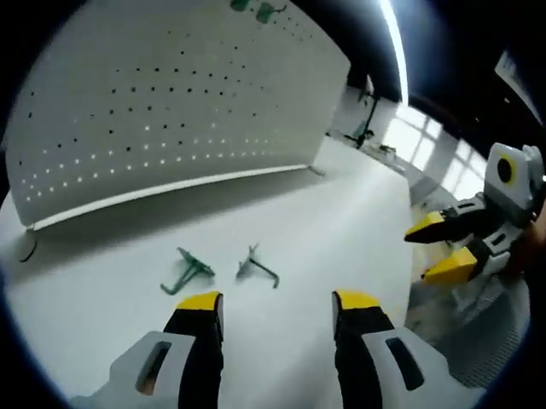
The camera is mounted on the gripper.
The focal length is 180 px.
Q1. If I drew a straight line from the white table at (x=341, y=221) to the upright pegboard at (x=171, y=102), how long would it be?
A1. 337 millimetres

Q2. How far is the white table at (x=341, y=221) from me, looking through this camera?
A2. 324 millimetres

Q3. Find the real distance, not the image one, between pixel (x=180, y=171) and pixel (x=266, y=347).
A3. 255 millimetres

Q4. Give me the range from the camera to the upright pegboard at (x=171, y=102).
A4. 173 millimetres

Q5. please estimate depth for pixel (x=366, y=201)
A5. 463 millimetres

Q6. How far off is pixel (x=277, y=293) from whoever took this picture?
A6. 166 millimetres

